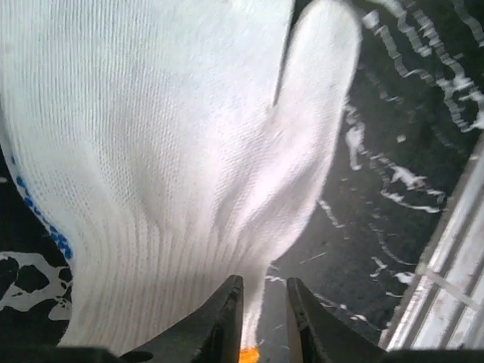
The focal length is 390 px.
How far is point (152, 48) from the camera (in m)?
0.13
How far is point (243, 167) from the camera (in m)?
0.16
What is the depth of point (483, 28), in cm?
22.2
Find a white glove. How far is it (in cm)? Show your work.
Location: (151, 141)
Endpoints: (11, 172), (327, 172)
Size in the image = 327 − 11 = 316 px
True size ≈ 11.9 cm
Distance from the camera = focal length × true size / size in the image = 390 × 11.9 / 316 = 14.7 cm
